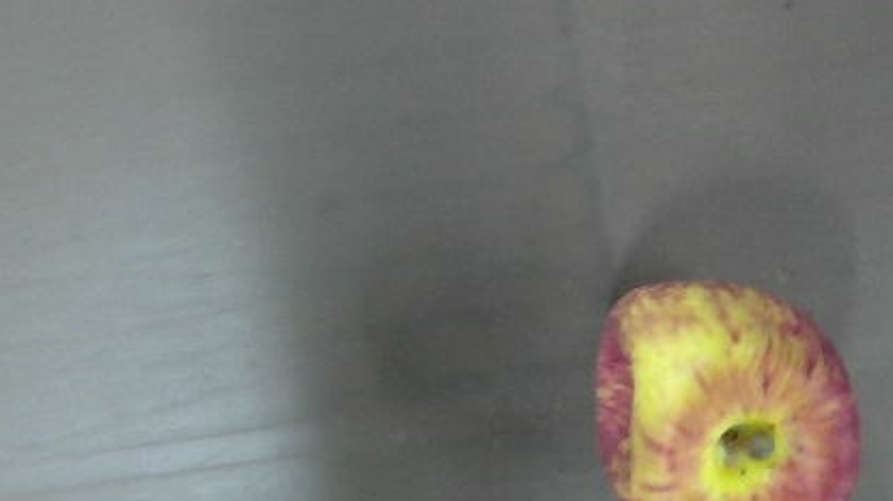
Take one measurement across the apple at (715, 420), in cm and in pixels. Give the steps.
True size: about 6.4 cm
Endpoints: (599, 420), (857, 420)
Size in pixels = 857 - 599 = 258 px
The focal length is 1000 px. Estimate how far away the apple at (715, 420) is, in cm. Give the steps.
Depth = focal length * true size / size in pixels = 1000 * 6.4 / 258 = 24.8 cm
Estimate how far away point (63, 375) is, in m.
0.30
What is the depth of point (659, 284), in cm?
30.4
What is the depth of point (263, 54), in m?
0.30
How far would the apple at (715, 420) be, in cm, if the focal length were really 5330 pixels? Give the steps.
Depth = focal length * true size / size in pixels = 5330 * 6.4 / 258 = 132.2 cm
